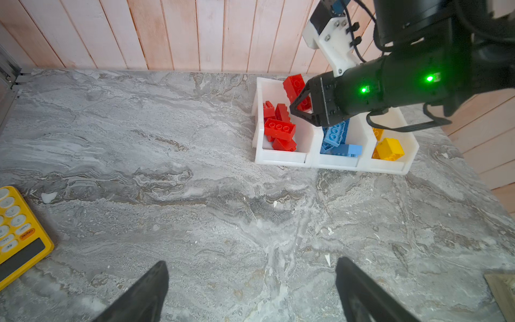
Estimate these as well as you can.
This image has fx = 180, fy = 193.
Q1. Robot self-check: advance 20 in in gripper direction; still short of the red lego at x=278, y=129? True or false?
A1. false

Q2. In which lateral direction, left or right, does the red lego at x=278, y=129 sit relative to the gripper?
A2. right

